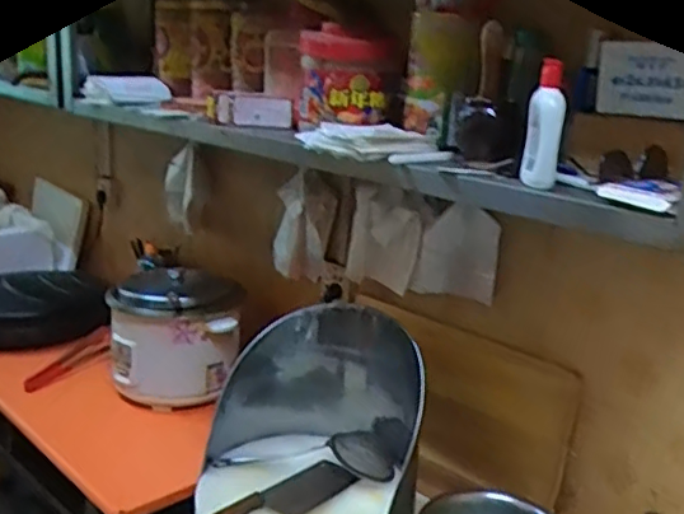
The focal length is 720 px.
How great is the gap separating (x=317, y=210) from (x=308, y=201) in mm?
27

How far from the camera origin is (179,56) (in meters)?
1.609

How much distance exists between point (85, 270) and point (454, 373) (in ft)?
4.860

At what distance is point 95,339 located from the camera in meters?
1.814

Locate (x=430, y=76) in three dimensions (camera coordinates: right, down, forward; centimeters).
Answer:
(13.4, -27.4, 109.0)

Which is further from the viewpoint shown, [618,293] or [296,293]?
[296,293]

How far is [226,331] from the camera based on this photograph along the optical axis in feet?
5.128

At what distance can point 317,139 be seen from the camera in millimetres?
1073

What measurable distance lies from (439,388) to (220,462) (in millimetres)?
437

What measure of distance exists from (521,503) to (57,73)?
1285 mm

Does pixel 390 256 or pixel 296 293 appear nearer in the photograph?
pixel 390 256

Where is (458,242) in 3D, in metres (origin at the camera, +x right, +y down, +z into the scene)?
(0.211, -0.027, 1.299)

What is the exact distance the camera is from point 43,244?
2285 mm

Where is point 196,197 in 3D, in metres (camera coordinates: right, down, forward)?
(-0.349, -0.142, 1.717)

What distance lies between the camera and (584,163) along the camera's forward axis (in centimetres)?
91.4

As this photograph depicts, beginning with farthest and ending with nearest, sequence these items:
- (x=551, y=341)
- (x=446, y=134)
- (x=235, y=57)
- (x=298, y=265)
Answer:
1. (x=298, y=265)
2. (x=235, y=57)
3. (x=551, y=341)
4. (x=446, y=134)

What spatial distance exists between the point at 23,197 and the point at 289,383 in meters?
1.657

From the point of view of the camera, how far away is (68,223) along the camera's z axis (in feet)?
7.406

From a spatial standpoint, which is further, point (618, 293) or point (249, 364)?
point (249, 364)

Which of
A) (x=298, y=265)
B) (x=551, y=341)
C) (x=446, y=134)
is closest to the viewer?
(x=446, y=134)

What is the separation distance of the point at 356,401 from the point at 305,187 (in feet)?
1.456

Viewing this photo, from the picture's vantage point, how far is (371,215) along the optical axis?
1319 mm

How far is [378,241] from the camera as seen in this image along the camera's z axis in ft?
4.351
